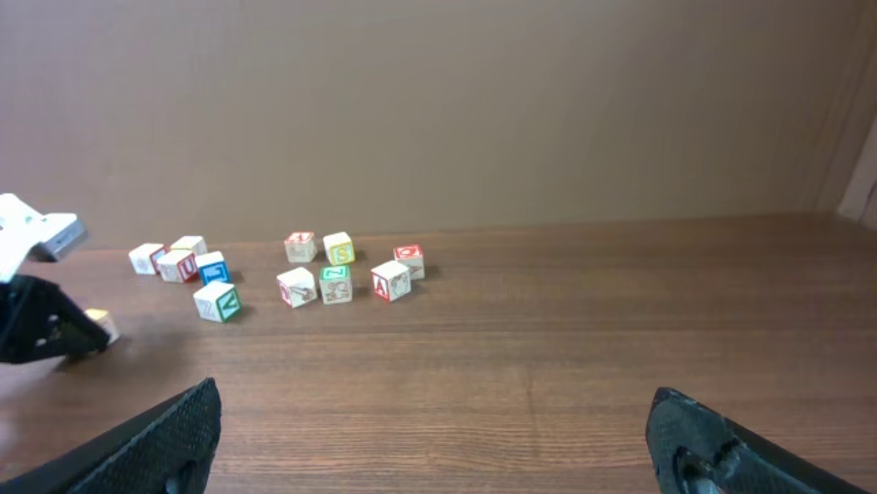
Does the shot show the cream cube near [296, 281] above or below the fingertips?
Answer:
above
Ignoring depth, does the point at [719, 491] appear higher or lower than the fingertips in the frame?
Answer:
lower
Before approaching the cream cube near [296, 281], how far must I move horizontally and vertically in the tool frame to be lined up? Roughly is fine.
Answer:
left 0.15 m, down 0.16 m
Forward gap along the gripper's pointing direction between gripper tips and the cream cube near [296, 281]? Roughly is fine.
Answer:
0.34 m
